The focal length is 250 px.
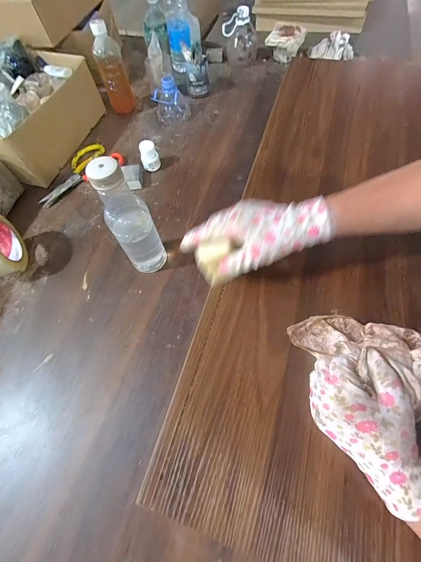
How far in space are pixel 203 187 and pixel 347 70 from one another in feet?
1.617

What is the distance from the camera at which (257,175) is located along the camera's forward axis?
1.576 ft

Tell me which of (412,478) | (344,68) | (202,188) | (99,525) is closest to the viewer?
(412,478)

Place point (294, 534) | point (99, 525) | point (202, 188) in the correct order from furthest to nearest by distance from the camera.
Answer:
point (202, 188)
point (99, 525)
point (294, 534)

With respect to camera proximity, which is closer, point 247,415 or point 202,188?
point 247,415

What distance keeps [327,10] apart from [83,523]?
1993mm

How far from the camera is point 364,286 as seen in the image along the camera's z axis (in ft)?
1.210

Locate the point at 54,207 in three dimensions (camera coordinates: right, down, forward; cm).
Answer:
(-33.8, -16.0, 55.4)

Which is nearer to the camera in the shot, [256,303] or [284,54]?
[256,303]

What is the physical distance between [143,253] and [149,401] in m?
0.229

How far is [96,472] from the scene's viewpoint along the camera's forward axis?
1.123 feet

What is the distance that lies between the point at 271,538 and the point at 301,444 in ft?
0.299

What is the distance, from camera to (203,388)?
322mm

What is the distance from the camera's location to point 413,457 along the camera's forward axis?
225mm

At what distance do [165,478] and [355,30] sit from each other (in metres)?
2.026

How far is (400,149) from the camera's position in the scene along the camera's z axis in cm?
52.0

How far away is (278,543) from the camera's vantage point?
0.833 feet

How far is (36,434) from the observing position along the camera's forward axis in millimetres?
367

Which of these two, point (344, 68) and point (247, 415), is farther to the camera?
point (344, 68)

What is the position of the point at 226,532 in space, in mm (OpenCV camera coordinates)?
(16, 256, 261)

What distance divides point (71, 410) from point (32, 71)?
776mm

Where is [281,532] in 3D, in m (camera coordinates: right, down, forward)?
(0.071, 0.253, 0.258)

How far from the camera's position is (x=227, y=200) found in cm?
54.2
